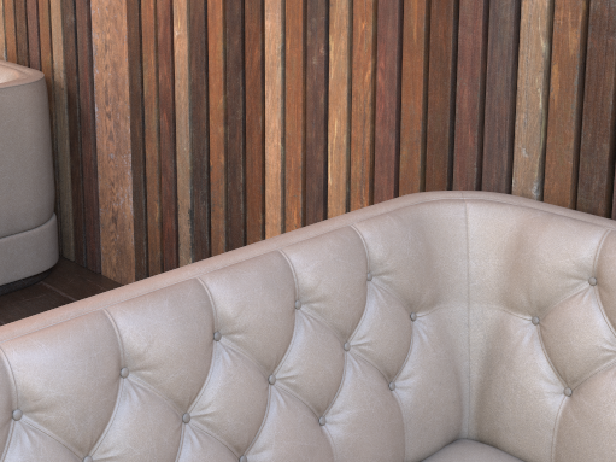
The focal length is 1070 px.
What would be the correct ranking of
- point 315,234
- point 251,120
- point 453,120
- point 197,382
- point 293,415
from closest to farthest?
point 197,382
point 293,415
point 315,234
point 453,120
point 251,120

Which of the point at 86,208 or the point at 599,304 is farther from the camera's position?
the point at 86,208

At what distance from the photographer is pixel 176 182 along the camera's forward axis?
3993 millimetres

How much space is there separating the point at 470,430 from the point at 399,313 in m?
0.41

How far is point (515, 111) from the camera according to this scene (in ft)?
9.45

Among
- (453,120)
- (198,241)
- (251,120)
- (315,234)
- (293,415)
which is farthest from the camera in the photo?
(198,241)

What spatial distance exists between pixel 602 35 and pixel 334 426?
113 centimetres

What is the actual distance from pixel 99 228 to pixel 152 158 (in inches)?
22.4

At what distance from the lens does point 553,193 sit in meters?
2.83

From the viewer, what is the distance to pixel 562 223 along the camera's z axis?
264 cm

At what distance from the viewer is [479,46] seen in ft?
9.42

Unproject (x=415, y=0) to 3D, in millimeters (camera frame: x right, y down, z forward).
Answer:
(303, -646, 2980)

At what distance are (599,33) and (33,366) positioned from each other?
156 cm

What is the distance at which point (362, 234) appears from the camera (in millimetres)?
2587

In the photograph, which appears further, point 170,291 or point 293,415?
point 293,415

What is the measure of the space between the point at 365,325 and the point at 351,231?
22cm

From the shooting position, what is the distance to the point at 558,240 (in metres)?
2.62

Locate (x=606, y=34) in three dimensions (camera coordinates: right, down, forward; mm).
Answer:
(720, -476, 2605)

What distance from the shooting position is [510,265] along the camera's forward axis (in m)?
2.71

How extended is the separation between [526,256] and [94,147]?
2.22 metres

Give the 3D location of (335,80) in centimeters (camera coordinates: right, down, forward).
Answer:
(9, -46, 327)

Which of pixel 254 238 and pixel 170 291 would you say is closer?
pixel 170 291

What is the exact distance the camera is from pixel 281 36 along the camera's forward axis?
340 centimetres
